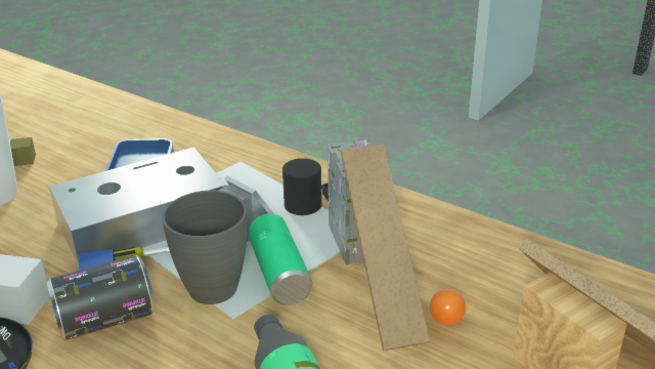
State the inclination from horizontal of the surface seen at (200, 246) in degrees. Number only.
88

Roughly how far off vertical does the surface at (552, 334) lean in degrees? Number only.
0

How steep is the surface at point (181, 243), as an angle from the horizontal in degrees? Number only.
88

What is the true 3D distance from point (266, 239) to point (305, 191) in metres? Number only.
0.134

